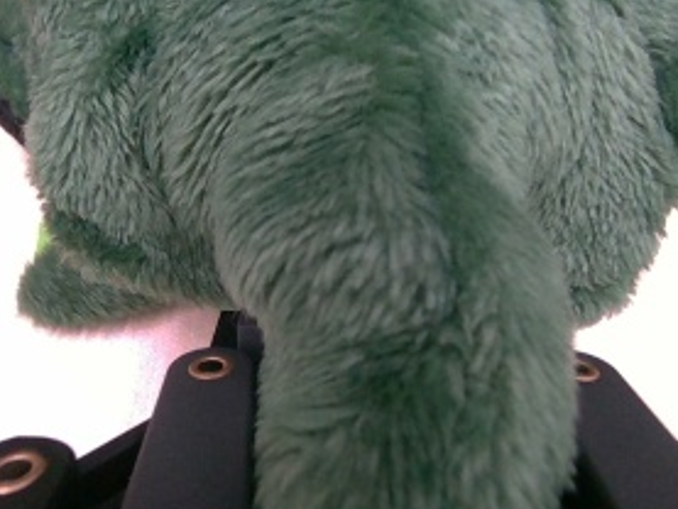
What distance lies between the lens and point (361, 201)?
0.065 m

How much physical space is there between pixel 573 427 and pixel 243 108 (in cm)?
6.0

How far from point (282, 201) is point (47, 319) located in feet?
0.293

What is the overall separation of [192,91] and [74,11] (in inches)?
0.97

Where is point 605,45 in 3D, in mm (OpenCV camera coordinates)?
(41, -32, 83)

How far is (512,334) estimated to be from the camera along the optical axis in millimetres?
63

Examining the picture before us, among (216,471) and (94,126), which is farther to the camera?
(94,126)

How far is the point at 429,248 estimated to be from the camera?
64 millimetres

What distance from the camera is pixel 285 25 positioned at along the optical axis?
7.1cm

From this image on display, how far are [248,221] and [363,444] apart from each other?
31 mm

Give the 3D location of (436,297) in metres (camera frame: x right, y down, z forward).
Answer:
(0.011, 0.005, 0.063)

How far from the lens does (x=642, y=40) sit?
0.086 meters

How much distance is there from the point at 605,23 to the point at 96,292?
0.114 meters

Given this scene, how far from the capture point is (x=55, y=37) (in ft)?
0.264

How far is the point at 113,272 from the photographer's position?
3.49 inches

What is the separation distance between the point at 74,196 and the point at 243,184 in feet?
0.106

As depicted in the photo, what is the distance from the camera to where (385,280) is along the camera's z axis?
6.3cm

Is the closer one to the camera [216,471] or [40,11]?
[216,471]

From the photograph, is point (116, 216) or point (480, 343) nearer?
point (480, 343)

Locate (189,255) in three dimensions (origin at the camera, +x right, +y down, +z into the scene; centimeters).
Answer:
(-2.4, 0.0, 8.5)

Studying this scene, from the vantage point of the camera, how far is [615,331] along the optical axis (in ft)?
0.487
